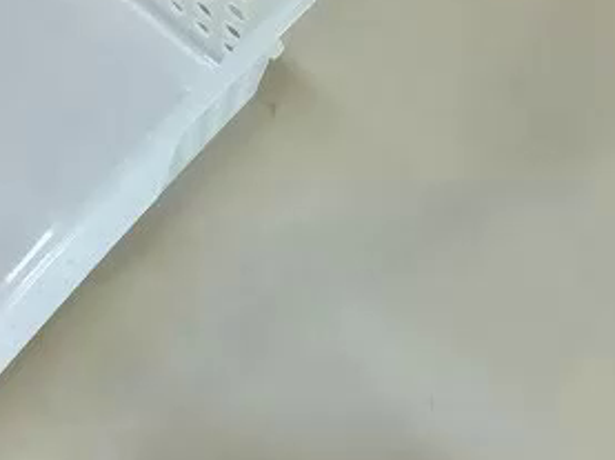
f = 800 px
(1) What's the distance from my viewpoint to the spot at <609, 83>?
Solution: I'd estimate 29.5 cm.
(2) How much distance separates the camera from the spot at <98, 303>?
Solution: Maybe 25.5 cm.
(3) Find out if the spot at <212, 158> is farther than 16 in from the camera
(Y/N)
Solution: N
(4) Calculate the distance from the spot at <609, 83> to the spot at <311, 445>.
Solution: My estimate is 17.7 cm.
